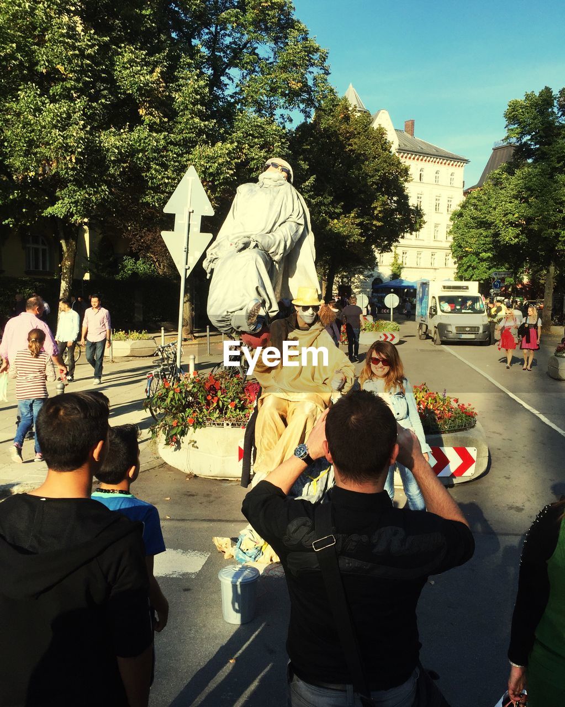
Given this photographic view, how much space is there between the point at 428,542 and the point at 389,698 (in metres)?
0.52

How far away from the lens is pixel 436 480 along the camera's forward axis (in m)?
2.32

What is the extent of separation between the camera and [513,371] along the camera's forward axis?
17.8 meters

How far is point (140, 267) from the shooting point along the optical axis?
31594mm

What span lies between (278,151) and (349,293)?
5795 mm

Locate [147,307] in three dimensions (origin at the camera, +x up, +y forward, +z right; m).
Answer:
(2.22, 31.45, -6.59)

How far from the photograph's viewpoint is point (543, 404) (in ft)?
42.0

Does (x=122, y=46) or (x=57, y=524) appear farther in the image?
(x=122, y=46)

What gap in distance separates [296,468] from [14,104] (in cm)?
1829

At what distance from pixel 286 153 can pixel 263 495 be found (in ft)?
75.2

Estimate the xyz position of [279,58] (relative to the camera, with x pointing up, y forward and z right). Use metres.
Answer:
(11.21, 24.56, -0.13)

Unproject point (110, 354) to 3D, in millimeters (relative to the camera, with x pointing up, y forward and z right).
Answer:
(-40, 18812, -5003)

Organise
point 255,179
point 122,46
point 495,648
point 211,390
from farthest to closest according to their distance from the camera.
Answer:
point 255,179
point 122,46
point 211,390
point 495,648

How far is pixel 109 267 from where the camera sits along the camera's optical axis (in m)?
32.2

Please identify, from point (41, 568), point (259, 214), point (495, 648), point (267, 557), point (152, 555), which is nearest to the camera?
point (41, 568)

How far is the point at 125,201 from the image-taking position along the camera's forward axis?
2230cm

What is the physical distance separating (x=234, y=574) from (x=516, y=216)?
2959 cm

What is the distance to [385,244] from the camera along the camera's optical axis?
136 ft

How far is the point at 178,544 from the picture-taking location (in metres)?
5.70

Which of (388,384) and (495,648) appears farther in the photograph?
(388,384)

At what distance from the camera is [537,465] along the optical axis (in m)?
8.39

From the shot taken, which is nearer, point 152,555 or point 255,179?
point 152,555

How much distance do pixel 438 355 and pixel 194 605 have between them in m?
18.4
